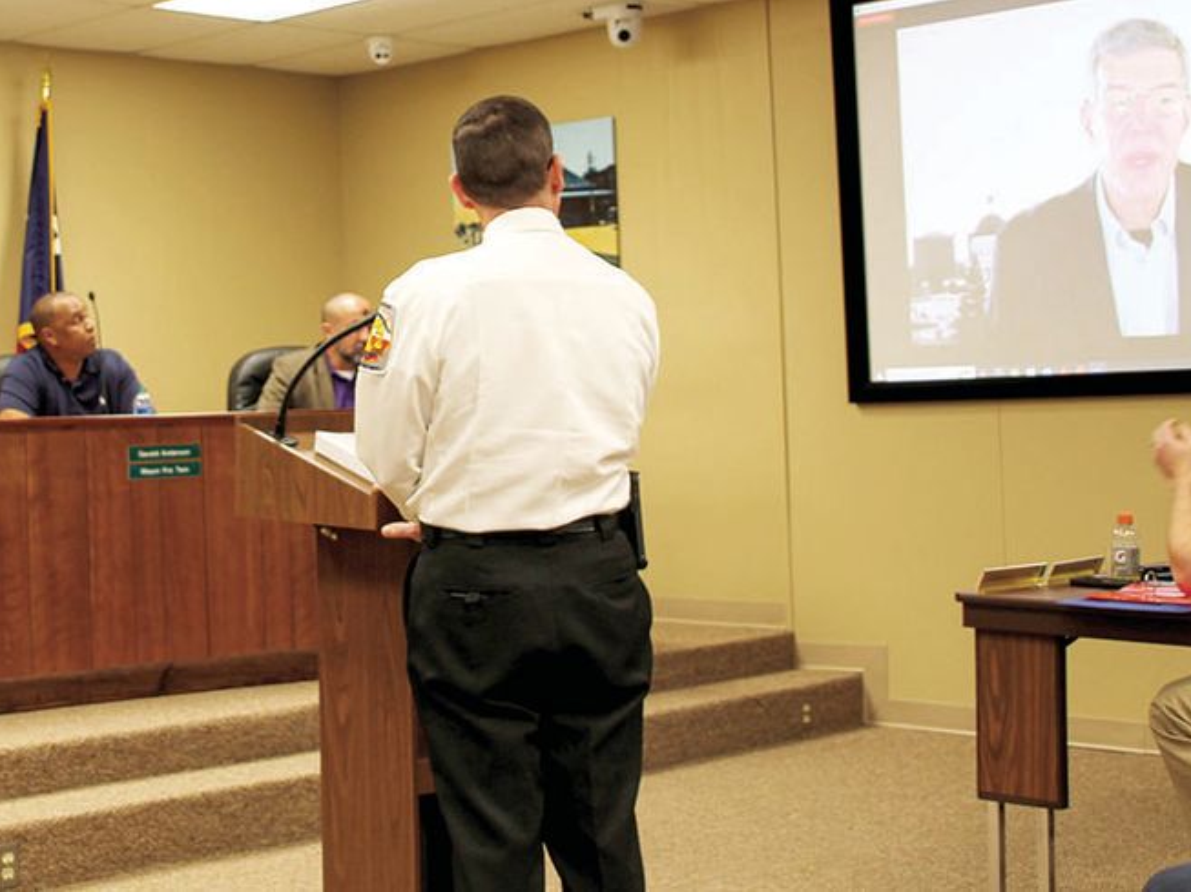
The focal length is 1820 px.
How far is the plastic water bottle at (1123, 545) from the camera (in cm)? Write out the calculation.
Edge pixels: (1131, 512), (1120, 578)
True size ≈ 15.9 cm
Size in the image = √((1131 - 1120)² + (578 - 512)²) = 67 px
Depth = focal length × true size / size in the image = 1820 × 15.9 / 67 = 431.9 cm
